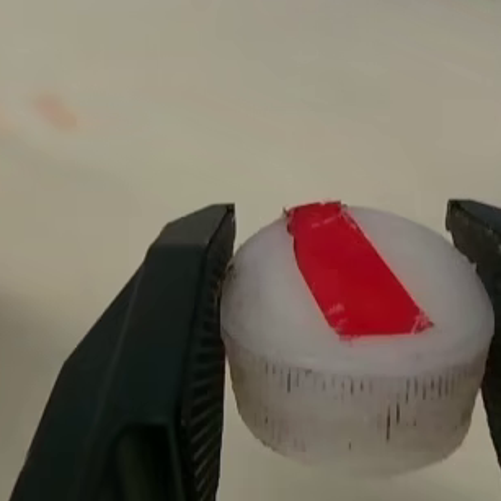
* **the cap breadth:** 1.3 inches
